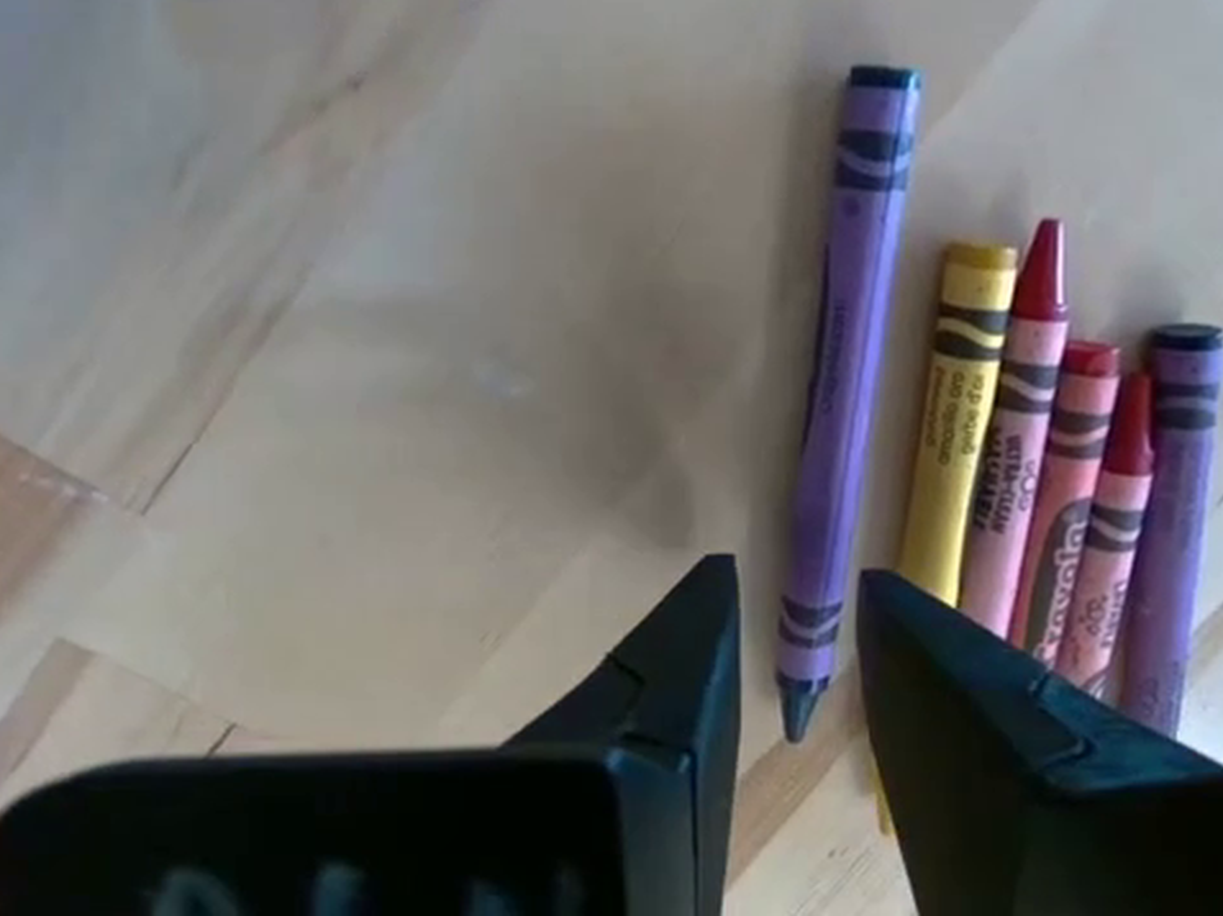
Which way do you tap the purple crayon @ (883, 91), left or right in this view, to close the gap between it and the red-pink crayon @ (1088, 391)?
right
Which vertical line of a 3x3 composition grid lies closer to the pink crayon @ (1037, 337): left or right?
right
After rotating the image 180 degrees, would the yellow crayon @ (978, 265) be shown lower than the purple crayon @ (883, 91)?
no
In pixel coordinates where y counts downward from the top row, which of the yellow crayon @ (978, 265) or the purple crayon @ (883, 91) has the smaller y value?
the purple crayon
Looking at this photo, which side of the purple crayon @ (883, 91) holds the red-pink crayon @ (1088, 391), right or left?
right
The pink crayon @ (1037, 337) would fall on which page of a book spread, right or left, if the image is printed as-is?
right
